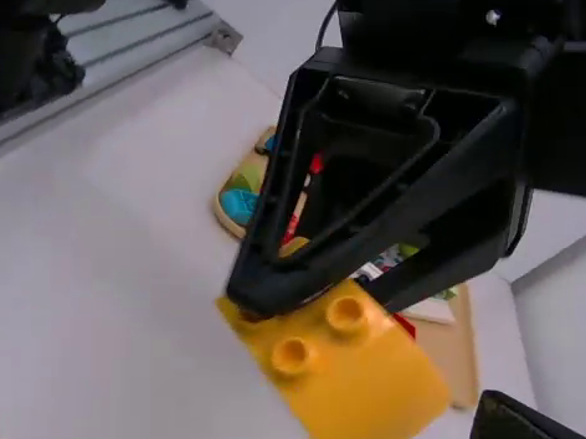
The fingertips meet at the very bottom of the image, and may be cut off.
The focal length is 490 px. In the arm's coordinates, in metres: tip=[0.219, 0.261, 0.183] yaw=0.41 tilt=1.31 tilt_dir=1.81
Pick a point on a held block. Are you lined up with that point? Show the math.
Held block: pixel (360, 381)
Spot straight below the gripper: below the picture
Gap right in the picture ≈ 0.027 m
Gap up in the picture ≈ 0.012 m
Picture right, in the arm's axes = (cos(yaw), sin(yaw)) = (cos(0.41), sin(0.41)) = (0.917, 0.399)
Picture up, in the arm's axes = (-sin(yaw), cos(yaw)) = (-0.399, 0.917)
Move = gap right * picture right + gap up * picture up = 0.027 * (0.917, 0.399) + 0.012 * (-0.399, 0.917) = (0.020, 0.022) m
Target = tip + move = (0.219, 0.261) + (0.020, 0.022) = (0.239, 0.283) m
Length of the move = sqrt(0.020^2 + 0.022^2) = 0.030 m
Lined up (within 0.02 m)? 0.030 >= 0.02, so no
